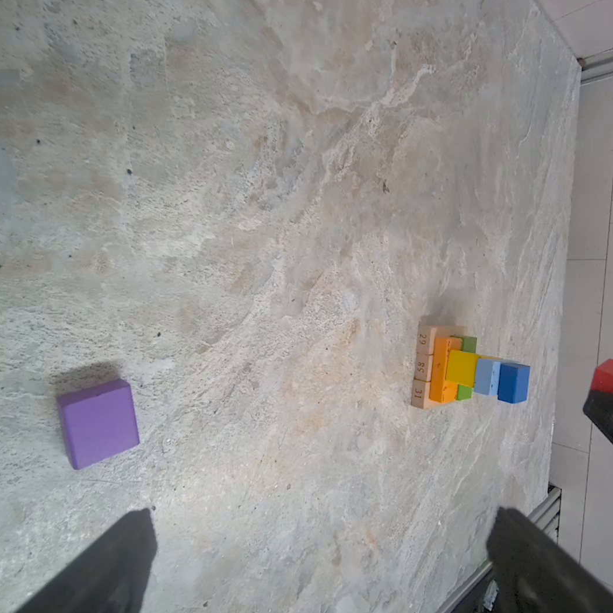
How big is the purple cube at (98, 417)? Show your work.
True span ≈ 3.2 cm
Edge pixels: (90, 388), (109, 456)
Apparent span = √((109 - 90)² + (456 - 388)²) = 71 px
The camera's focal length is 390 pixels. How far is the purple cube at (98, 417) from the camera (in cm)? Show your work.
Distance from the camera = focal length × true span / apparent span = 390 × 3.2 / 71 = 17.6 cm
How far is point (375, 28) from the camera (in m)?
0.31
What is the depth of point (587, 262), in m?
0.72
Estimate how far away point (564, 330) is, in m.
0.75
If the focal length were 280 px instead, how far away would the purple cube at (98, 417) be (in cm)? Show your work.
Distance from the camera = focal length × true span / apparent span = 280 × 3.2 / 71 = 12.6 cm
